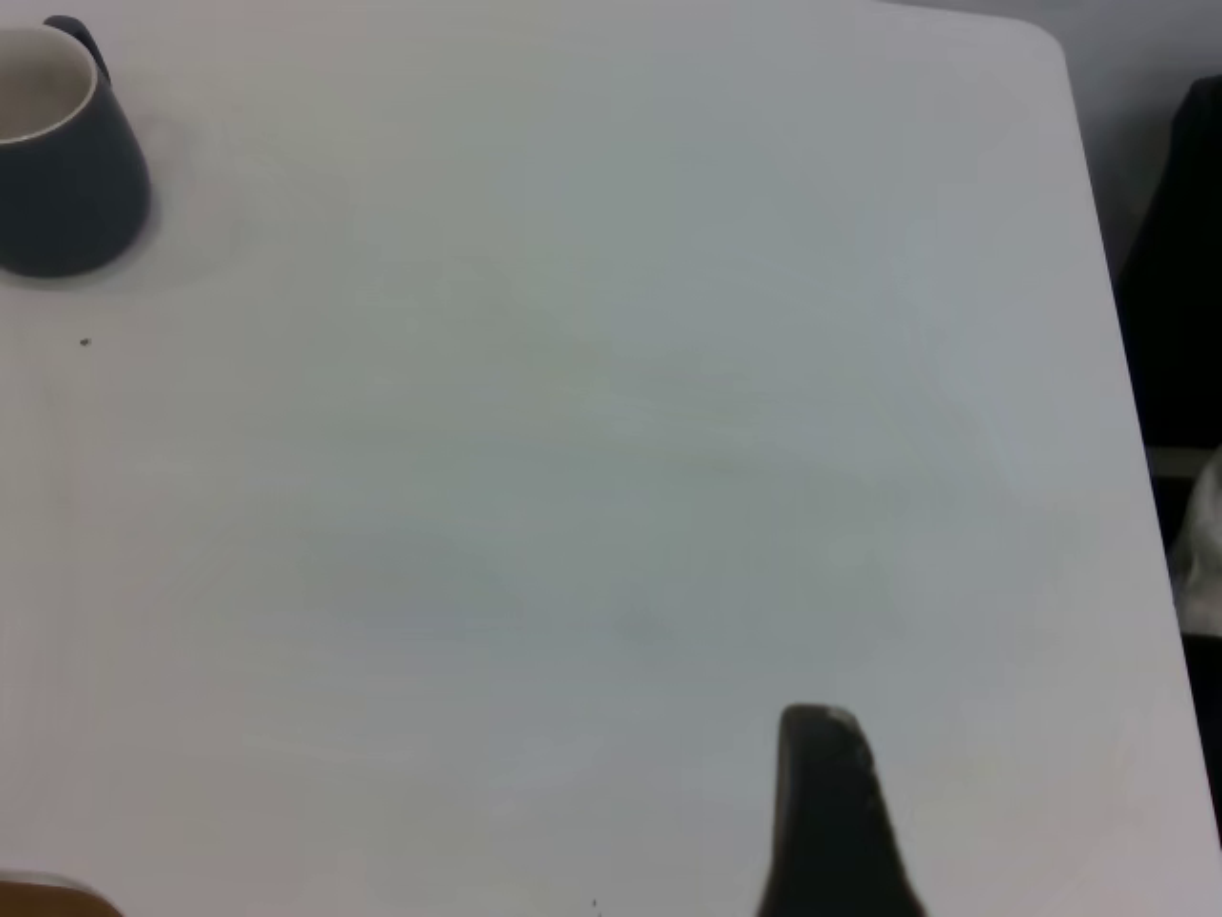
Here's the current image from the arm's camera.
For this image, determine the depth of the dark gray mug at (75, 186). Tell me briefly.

53.1 cm or so.

